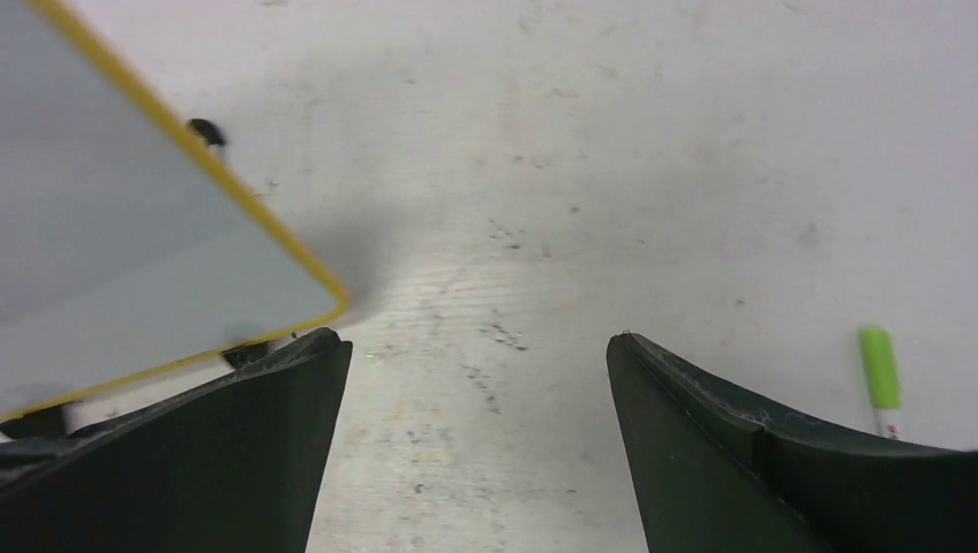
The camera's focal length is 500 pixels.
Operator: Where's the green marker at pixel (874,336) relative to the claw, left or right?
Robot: Right.
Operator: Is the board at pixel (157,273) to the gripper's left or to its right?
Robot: Easy: left.
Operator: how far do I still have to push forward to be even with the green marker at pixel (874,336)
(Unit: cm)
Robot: 6.4 cm ahead.
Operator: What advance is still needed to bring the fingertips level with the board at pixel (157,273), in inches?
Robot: Approx. 2.4 in.
